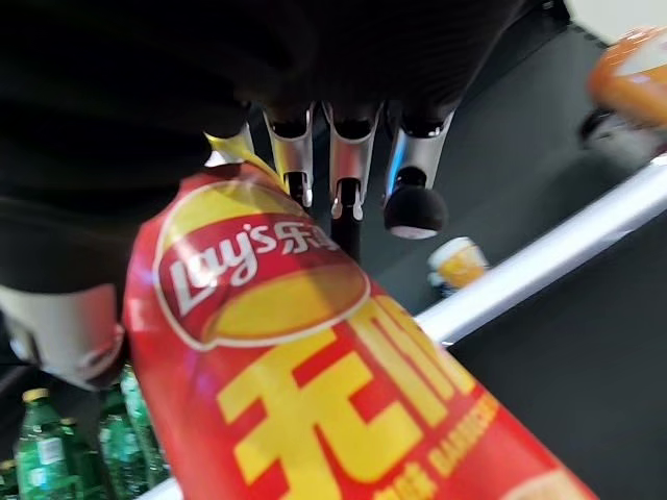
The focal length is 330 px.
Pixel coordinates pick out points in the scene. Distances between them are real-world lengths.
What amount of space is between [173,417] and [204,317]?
0.071 ft

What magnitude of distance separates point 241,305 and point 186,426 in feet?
0.09

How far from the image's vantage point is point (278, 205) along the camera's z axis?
0.10 m

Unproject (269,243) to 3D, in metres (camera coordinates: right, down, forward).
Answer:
(-0.012, -0.006, 0.083)

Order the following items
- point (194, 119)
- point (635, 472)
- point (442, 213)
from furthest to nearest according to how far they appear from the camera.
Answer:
point (635, 472) > point (442, 213) > point (194, 119)

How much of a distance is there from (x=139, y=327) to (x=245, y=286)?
30 millimetres

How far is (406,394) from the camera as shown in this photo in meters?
0.06

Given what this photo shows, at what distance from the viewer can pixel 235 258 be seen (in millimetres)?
81

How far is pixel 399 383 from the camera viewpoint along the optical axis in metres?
0.06

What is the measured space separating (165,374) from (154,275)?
2.5cm

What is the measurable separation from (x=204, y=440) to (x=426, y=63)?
0.08 m

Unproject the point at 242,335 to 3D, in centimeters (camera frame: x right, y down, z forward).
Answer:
(-1.6, 1.5, 7.0)

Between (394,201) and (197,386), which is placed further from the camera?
(394,201)

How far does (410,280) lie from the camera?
497 mm

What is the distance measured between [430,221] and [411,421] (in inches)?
2.63

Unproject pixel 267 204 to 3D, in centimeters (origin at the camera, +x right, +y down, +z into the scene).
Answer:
(-1.4, -1.7, 9.3)

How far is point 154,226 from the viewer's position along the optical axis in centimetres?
8.8

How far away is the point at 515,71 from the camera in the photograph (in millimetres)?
538

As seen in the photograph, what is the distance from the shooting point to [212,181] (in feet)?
0.31

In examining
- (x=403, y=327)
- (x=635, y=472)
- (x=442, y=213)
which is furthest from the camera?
(x=635, y=472)

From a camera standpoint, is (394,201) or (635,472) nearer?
(394,201)

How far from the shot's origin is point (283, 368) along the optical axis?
0.07 m
